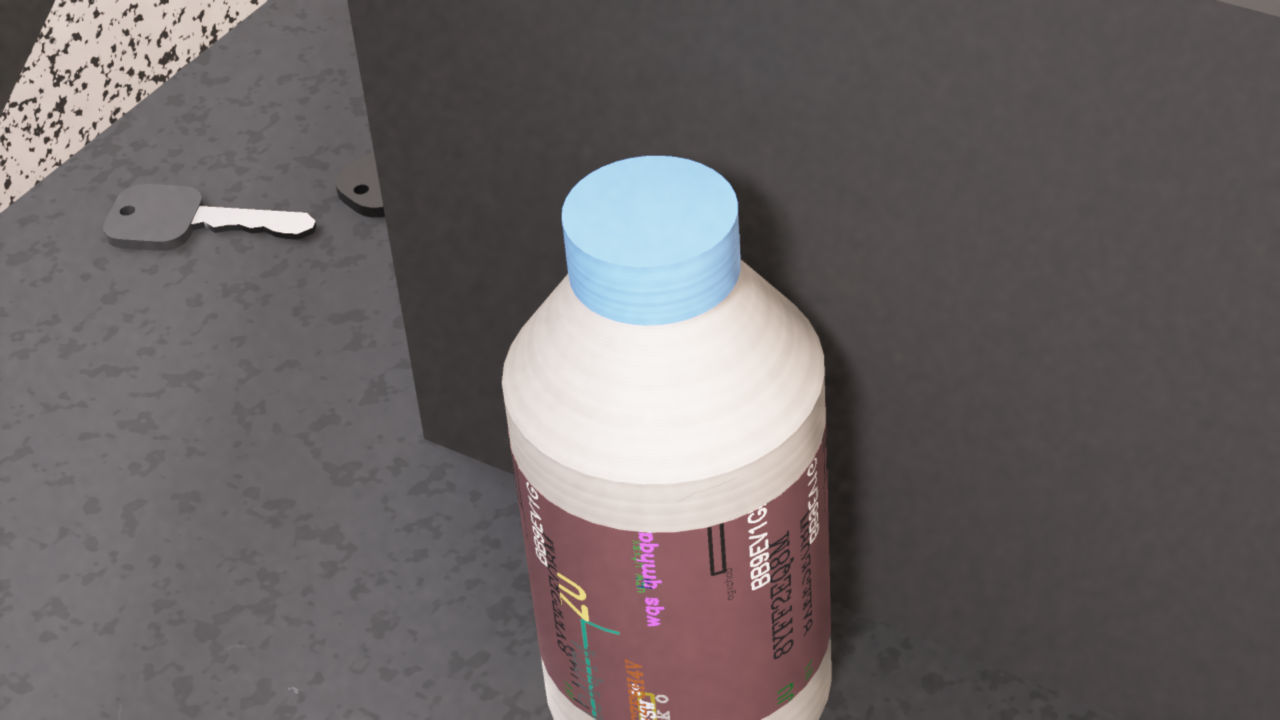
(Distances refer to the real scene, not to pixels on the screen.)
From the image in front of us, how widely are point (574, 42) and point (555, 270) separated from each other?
0.060 m

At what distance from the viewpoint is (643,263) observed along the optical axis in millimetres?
413

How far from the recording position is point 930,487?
1.564 feet

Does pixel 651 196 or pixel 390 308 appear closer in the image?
pixel 651 196

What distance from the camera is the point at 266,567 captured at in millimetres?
534

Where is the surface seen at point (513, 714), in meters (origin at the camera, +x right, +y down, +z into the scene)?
(-0.025, 0.071, 0.500)

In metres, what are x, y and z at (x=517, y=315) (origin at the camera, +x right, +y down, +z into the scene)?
(-0.025, -0.009, 0.514)

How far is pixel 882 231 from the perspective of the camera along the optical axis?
1.447 ft

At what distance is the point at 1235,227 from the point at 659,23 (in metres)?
0.108

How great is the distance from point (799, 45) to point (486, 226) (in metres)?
0.100

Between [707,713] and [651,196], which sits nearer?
[651,196]

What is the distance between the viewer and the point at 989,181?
420 mm

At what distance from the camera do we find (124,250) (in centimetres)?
61.8

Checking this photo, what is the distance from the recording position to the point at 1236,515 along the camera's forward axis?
17.21 inches

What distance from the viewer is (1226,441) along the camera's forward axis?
42.7 centimetres

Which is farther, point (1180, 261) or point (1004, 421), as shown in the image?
point (1004, 421)

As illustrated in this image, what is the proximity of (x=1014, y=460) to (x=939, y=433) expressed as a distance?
0.60 inches
